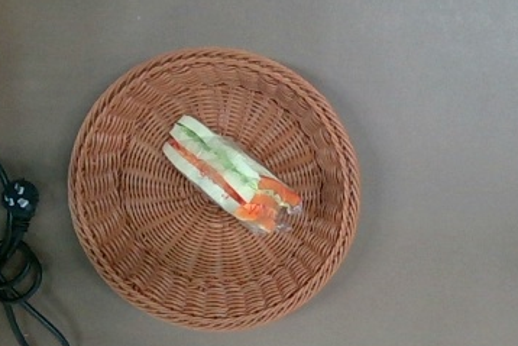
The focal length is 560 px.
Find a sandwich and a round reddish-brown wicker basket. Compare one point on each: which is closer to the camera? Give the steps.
Sandwich: pixel (233, 177), depth ≈ 52.3 cm
Round reddish-brown wicker basket: pixel (129, 226), depth ≈ 61.2 cm
Comparison: 52.3 < 61.2
Closer: sandwich
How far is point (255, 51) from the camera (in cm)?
60.2
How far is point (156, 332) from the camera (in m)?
0.657
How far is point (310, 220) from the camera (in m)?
0.623
